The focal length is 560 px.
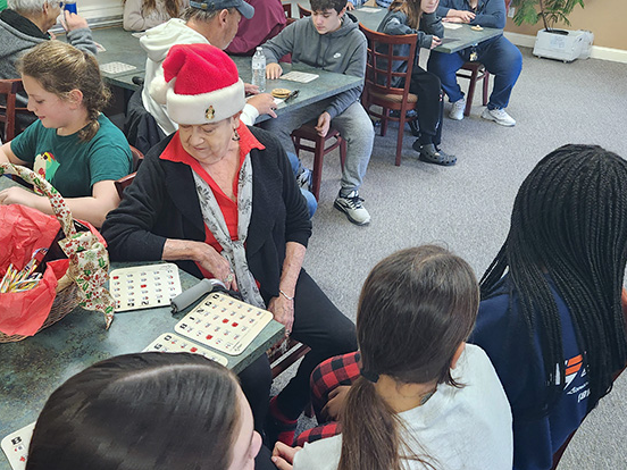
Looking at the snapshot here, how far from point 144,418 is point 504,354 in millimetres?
895

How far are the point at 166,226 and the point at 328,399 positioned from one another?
690 mm

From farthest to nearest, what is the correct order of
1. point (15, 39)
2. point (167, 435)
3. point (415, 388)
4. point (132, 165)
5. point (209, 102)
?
1. point (15, 39)
2. point (132, 165)
3. point (209, 102)
4. point (415, 388)
5. point (167, 435)

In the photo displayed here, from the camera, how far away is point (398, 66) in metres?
3.97

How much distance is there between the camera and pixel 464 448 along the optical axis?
38.7 inches

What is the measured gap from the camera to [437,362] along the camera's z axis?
1.00m

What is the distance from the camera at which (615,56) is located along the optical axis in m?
6.96

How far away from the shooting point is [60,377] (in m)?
1.11

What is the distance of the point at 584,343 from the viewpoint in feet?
4.08

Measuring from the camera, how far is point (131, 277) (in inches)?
55.9

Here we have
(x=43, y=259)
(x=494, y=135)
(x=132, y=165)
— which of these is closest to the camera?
(x=43, y=259)

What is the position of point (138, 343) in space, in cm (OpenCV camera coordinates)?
(-38, 23, 121)

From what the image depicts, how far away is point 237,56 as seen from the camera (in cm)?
370

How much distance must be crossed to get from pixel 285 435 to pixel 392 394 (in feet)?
2.88

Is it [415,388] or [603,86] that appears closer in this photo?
[415,388]

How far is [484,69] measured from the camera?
195 inches

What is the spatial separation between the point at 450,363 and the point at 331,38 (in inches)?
107

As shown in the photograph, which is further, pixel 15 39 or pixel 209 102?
pixel 15 39

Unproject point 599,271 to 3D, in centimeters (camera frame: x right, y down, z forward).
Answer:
(60, 8, 123)

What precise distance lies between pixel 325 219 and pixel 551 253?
7.10ft

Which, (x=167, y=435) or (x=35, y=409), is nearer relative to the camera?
(x=167, y=435)

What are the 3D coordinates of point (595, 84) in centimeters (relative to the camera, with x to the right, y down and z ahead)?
(301, -162, 608)

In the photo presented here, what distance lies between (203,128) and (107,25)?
3.07 metres
